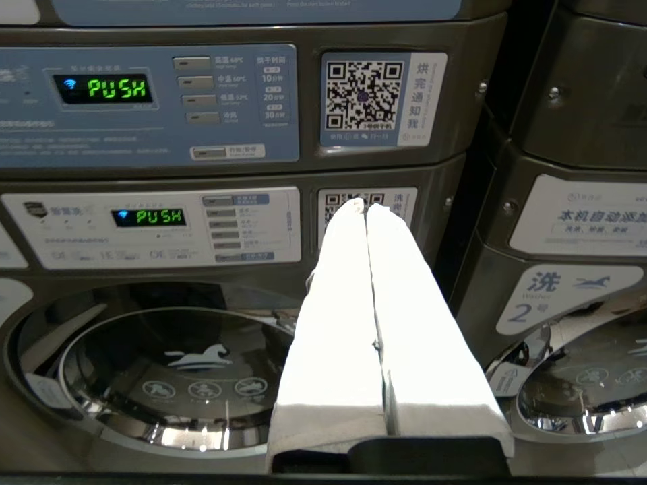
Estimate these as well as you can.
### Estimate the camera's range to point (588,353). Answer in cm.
71.6

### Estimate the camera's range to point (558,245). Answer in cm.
50.9

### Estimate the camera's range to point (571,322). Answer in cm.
63.5

